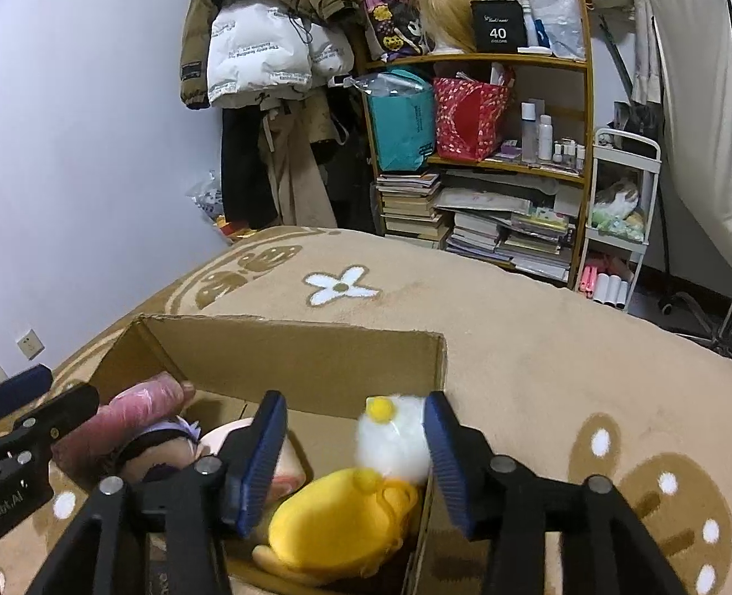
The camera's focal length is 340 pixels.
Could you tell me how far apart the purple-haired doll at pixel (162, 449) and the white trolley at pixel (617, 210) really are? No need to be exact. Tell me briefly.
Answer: 1.06 m or so.
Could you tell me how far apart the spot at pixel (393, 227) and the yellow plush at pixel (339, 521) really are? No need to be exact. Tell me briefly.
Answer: 1.08 m or so.
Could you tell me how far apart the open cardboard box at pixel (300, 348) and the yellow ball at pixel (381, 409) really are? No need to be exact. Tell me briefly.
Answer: 0.07 m or so.
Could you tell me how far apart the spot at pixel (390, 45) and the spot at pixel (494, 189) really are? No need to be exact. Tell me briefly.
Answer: 0.55 m or so.
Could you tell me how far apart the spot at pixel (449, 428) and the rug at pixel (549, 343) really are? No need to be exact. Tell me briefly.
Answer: 0.28 m or so.
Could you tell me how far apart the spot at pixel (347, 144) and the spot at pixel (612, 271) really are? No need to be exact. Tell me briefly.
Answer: 1.01 m or so.
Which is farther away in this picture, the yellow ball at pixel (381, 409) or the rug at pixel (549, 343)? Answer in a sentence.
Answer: The rug, it's more distant.
